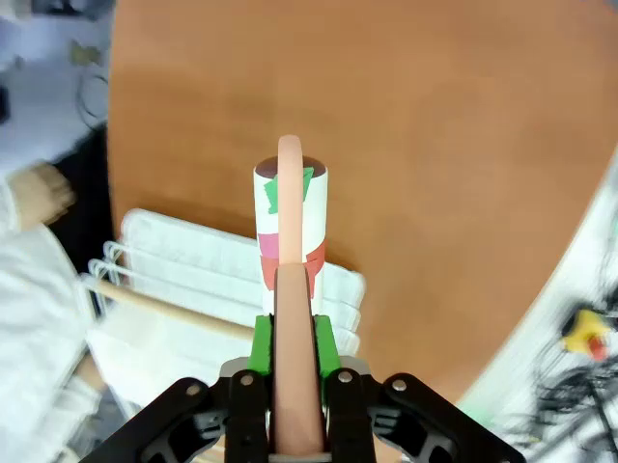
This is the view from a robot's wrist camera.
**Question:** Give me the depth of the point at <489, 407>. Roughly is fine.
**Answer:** Approx. 0.72 metres.

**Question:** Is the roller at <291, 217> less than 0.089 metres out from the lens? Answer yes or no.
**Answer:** No.

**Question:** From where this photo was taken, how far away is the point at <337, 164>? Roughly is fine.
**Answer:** Approx. 0.37 metres.

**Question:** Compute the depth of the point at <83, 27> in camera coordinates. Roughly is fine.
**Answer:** Approx. 0.97 metres.

